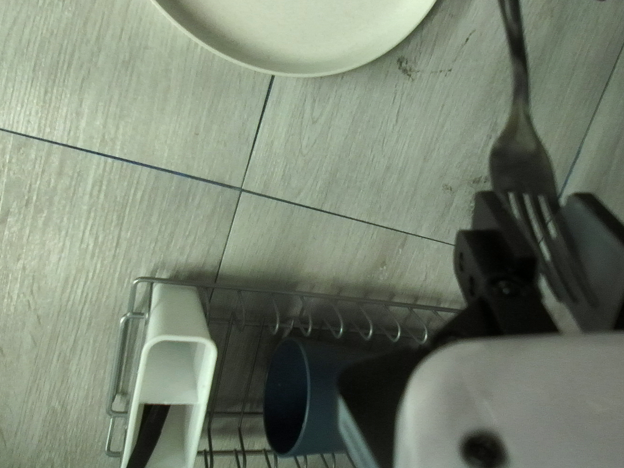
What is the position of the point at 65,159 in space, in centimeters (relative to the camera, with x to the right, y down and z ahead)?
(-17.0, -5.1, 34.5)

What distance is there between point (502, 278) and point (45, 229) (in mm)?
335

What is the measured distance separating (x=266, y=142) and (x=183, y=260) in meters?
0.113

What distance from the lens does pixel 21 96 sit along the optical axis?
1.074 feet

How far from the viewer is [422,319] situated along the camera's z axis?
1.530 ft

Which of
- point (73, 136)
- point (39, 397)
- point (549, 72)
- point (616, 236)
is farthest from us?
point (549, 72)

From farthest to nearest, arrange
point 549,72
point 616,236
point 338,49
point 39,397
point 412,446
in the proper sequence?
1. point 549,72
2. point 39,397
3. point 338,49
4. point 616,236
5. point 412,446

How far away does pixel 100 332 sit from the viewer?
0.389m

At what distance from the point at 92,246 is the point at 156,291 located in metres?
0.056

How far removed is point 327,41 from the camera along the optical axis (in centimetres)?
36.2

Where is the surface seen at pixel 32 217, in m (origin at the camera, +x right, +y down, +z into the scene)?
(-0.195, -0.012, 0.351)

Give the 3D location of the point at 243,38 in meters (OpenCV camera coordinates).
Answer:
(-0.048, -0.138, 0.344)

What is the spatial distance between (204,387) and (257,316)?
0.278ft

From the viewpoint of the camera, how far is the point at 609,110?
17.89 inches

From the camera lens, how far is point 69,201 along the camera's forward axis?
35.5cm

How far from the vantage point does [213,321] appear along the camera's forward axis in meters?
0.410

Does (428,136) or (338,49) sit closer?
(338,49)

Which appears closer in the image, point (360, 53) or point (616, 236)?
point (616, 236)

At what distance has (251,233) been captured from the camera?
396 mm

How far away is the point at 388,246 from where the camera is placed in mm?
434

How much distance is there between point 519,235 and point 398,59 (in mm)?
292

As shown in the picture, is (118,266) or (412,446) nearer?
(412,446)
